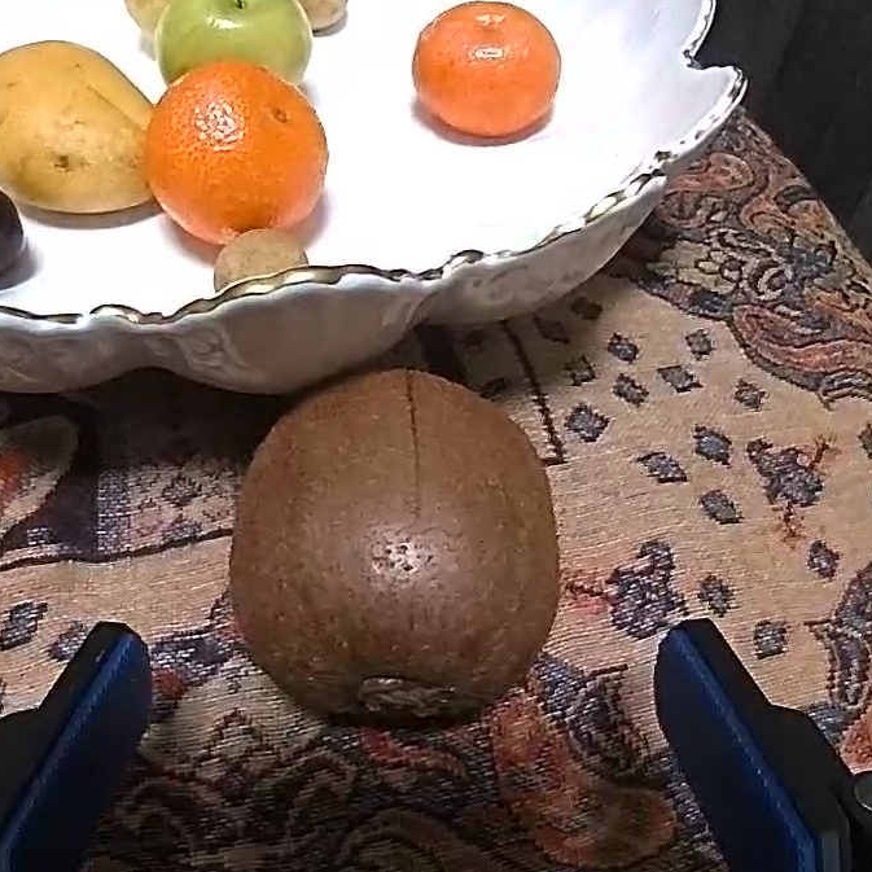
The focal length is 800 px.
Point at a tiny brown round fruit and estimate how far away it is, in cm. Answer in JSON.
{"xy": [393, 548], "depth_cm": 11.5}
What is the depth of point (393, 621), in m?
0.113
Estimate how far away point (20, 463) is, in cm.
16.6
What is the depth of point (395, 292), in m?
0.121
